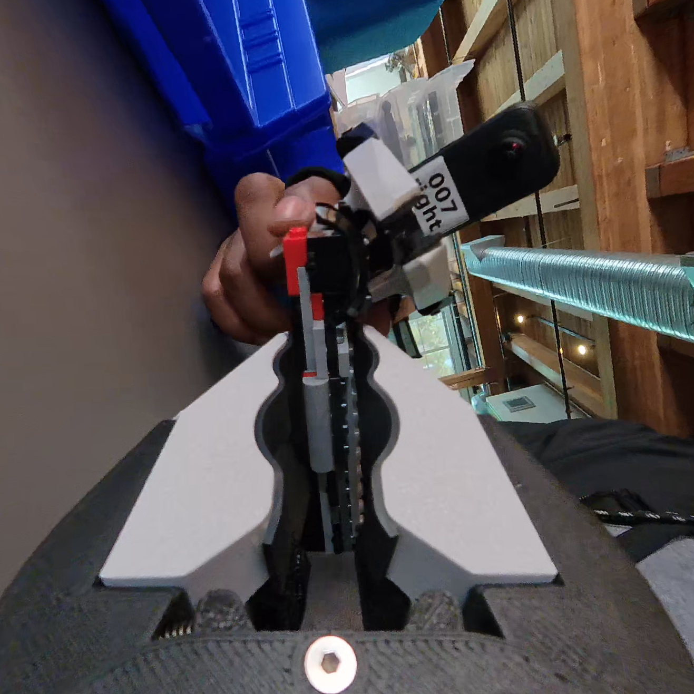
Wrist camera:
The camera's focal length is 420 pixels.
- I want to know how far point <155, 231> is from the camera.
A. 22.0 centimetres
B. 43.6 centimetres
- A
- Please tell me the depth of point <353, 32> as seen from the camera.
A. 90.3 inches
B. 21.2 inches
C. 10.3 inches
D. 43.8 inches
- B
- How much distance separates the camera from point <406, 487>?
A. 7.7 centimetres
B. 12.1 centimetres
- A
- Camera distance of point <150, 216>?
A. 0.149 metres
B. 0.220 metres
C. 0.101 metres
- B
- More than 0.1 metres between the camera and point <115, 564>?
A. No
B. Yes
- A
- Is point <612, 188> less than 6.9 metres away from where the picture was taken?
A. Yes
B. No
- A
